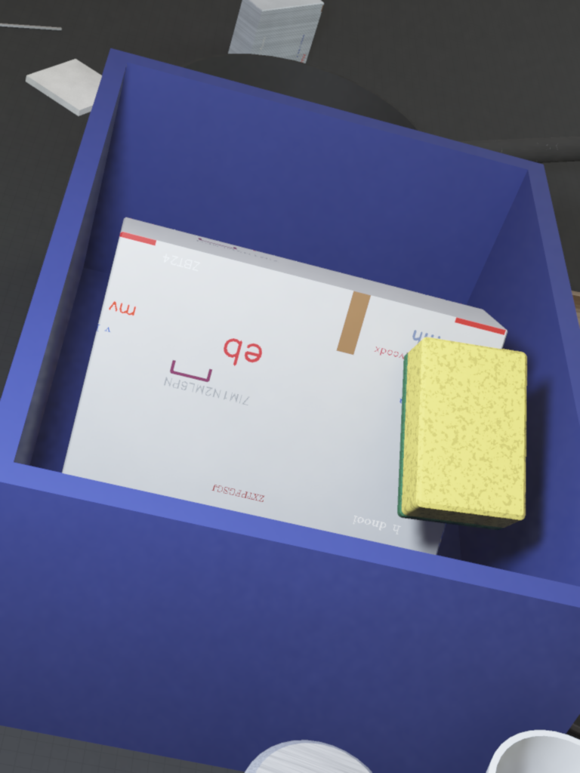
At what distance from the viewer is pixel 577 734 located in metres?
0.75

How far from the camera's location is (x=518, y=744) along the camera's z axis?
1.980 ft

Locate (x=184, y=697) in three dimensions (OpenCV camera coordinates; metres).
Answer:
(-0.051, 0.150, 0.637)

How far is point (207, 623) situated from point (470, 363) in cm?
19.2

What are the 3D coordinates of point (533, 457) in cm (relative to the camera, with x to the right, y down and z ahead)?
(13.8, 4.0, 74.4)

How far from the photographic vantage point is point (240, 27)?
4.026 feet

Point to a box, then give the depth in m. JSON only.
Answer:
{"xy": [257, 384], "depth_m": 0.698}

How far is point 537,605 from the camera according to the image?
58.5cm

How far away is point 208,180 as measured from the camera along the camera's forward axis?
899 mm

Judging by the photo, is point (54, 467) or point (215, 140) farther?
point (215, 140)

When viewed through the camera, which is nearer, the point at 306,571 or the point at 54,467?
the point at 306,571

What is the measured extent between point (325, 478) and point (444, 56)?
804 millimetres

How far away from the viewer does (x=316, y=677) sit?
62.4cm

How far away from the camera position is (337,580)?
1.900 feet

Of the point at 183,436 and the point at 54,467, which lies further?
the point at 54,467

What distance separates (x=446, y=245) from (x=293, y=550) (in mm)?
411

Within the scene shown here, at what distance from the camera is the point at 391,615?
59.3 cm

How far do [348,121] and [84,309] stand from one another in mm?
223
